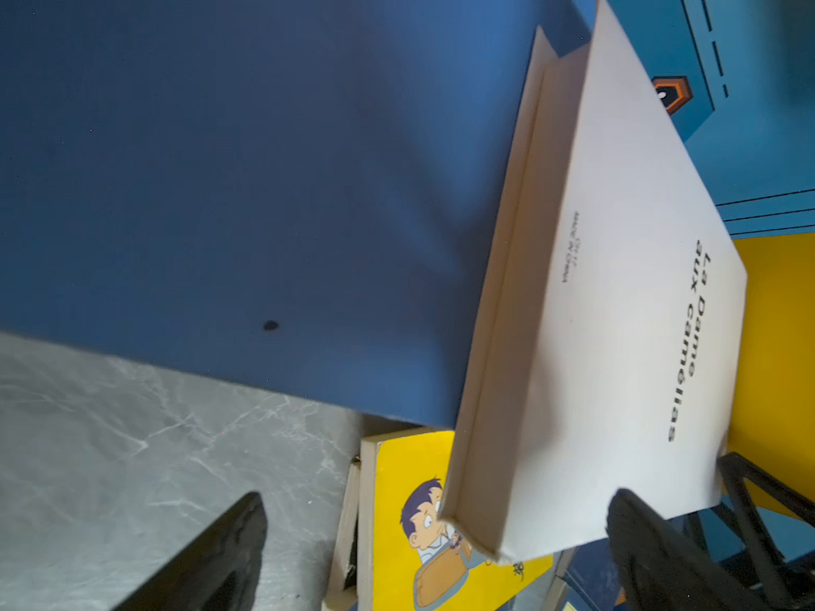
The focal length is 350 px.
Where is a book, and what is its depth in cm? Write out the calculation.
Pixel: (597, 404)
Edge pixels: (572, 546), (651, 86)
Apparent size = sqrt((651 - 572)^2 + (546 - 86)^2) = 467 px
True size: about 17.1 cm
Distance from the camera = focal length * true size / apparent size = 350 * 17.1 / 467 = 12.8 cm
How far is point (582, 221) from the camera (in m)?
0.117
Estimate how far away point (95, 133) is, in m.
0.060
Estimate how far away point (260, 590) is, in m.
0.214
